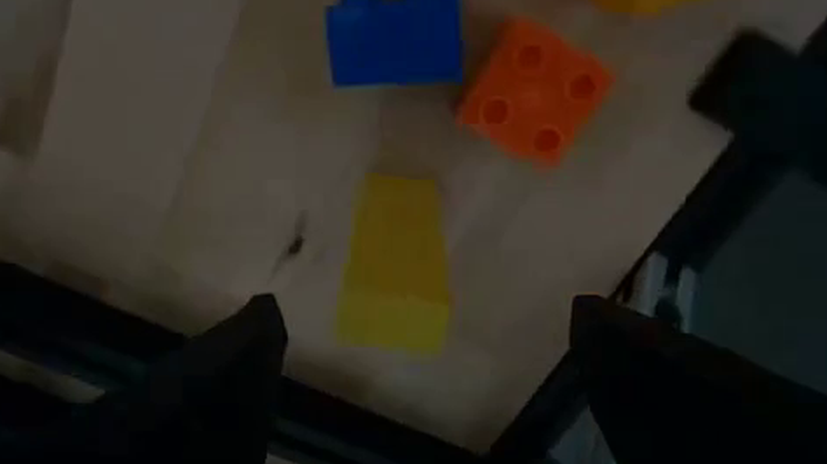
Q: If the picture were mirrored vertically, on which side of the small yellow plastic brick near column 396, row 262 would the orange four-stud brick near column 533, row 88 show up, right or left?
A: right
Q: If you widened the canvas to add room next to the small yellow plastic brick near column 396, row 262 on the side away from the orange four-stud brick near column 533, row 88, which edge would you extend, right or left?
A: left
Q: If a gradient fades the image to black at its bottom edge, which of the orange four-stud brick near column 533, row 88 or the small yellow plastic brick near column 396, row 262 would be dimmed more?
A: the small yellow plastic brick
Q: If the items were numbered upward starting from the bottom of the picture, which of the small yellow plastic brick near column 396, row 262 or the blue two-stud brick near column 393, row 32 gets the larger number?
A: the blue two-stud brick
